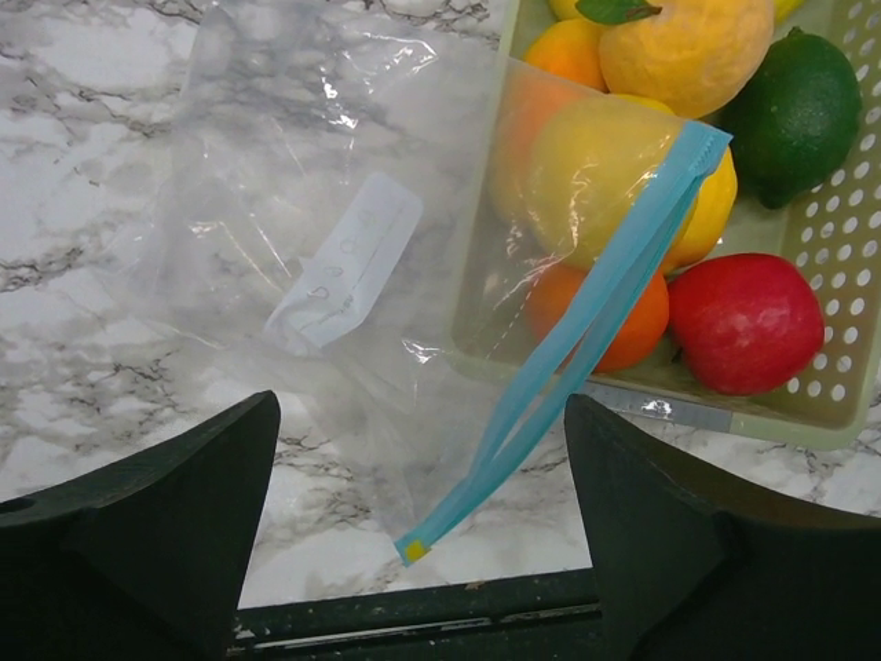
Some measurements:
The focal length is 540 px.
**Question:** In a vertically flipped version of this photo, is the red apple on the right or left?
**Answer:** right

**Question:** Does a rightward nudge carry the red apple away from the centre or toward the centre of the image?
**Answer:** away from the centre

